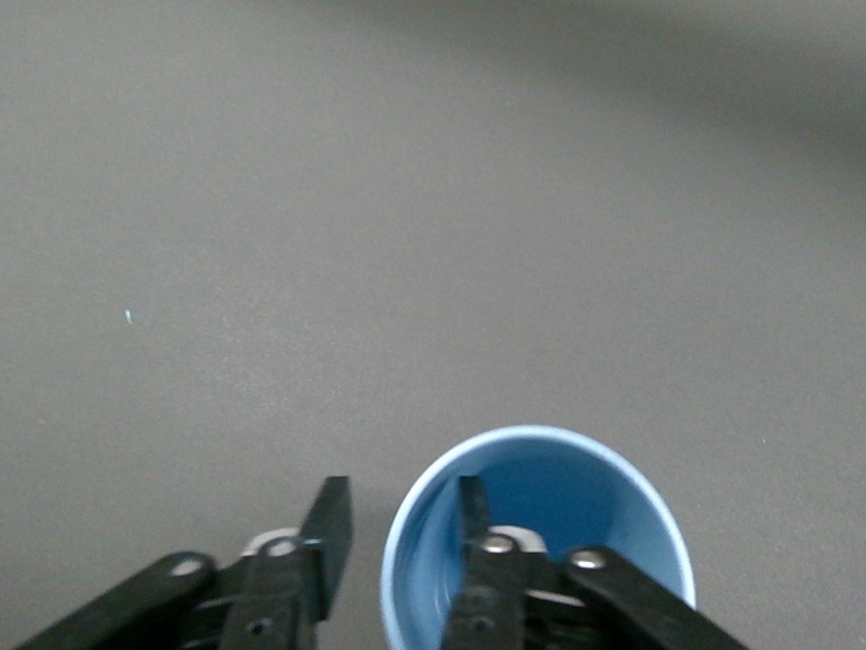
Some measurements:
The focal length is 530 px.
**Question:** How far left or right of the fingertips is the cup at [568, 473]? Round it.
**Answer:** Approximately 6cm right.

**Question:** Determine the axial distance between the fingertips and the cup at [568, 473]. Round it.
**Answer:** 3cm forward.

